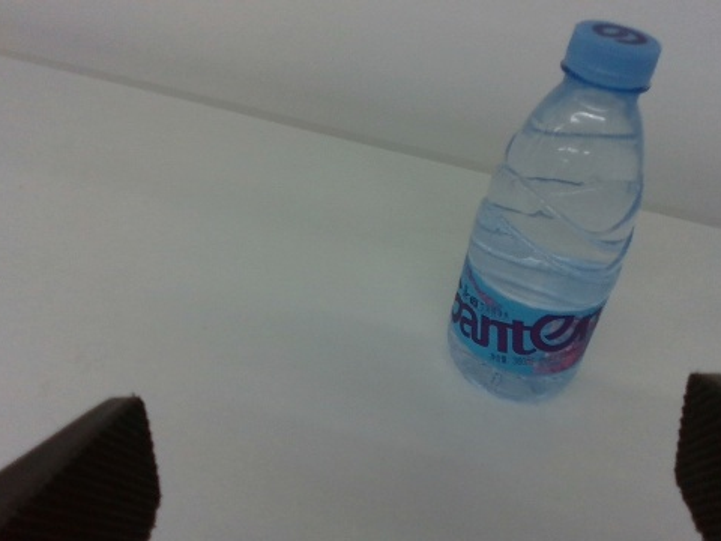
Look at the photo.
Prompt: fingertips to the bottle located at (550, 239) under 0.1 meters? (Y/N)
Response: N

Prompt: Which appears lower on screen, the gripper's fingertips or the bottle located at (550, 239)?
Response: the gripper's fingertips

